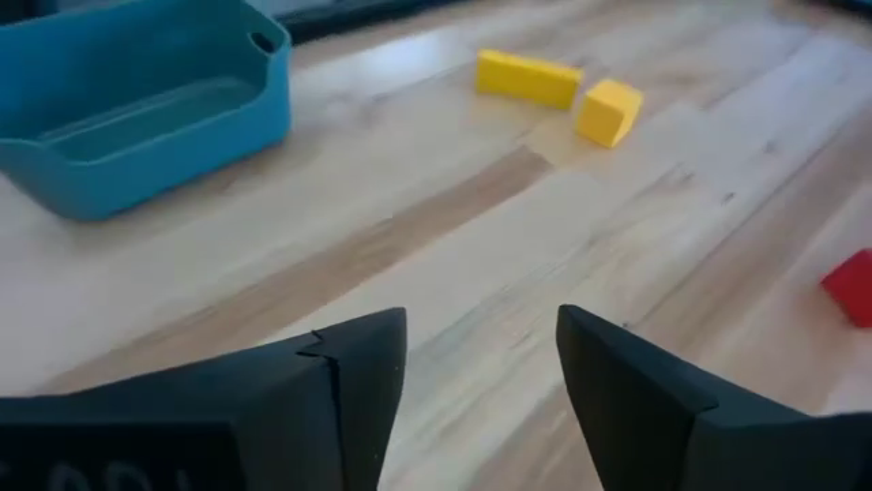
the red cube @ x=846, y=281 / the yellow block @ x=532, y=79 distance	22.0 centimeters
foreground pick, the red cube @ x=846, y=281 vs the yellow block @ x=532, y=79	The red cube
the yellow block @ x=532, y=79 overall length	7.3 centimeters
